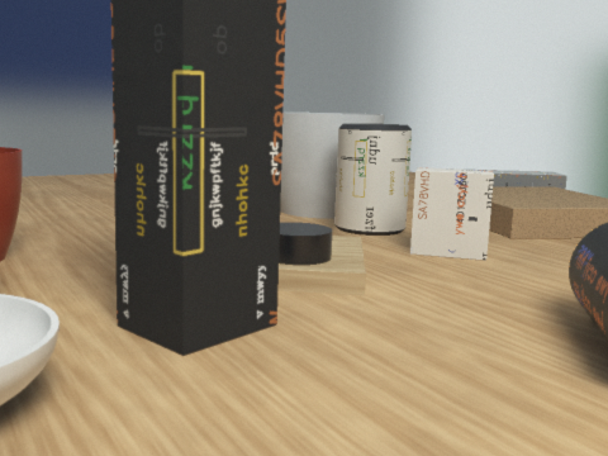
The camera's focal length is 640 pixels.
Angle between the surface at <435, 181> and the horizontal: 90°
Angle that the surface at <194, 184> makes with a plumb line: 0°
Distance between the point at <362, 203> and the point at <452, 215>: 109 mm
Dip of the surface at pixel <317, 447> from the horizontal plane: 0°
